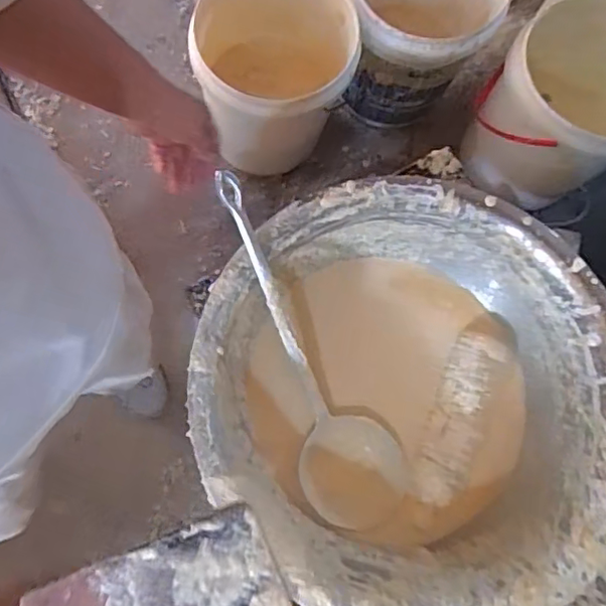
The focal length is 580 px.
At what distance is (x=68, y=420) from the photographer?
4.013 feet

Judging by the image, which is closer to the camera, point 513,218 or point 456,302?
point 513,218

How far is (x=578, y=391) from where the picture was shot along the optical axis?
683mm

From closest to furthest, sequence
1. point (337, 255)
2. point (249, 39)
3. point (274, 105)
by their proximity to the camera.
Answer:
point (337, 255)
point (274, 105)
point (249, 39)

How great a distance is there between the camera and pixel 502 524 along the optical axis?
26.58 inches

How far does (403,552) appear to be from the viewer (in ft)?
2.21

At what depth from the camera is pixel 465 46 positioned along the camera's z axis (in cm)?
111.5

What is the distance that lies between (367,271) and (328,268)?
5.0 cm

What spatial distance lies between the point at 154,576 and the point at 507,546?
0.36 m

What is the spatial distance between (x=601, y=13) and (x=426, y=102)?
14.01 inches

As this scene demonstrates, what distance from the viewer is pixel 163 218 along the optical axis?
4.352ft

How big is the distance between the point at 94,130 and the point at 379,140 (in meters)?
0.70

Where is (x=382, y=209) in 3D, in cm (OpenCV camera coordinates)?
(8.8, -10.7, 66.8)

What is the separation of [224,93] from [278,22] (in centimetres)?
25.3

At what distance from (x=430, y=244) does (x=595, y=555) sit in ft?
1.16

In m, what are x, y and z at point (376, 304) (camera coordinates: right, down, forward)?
(0.095, 0.000, 0.786)

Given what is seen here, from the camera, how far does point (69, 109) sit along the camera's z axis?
1.34 metres

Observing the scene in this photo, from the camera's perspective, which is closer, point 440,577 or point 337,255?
point 440,577

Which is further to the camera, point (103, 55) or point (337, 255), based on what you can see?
point (337, 255)

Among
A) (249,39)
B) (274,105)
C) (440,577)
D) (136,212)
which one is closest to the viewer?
(440,577)

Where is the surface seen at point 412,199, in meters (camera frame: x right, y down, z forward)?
(0.120, -0.116, 0.661)

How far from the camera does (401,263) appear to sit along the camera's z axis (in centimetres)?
76.0

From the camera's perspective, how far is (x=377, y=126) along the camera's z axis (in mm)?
1420
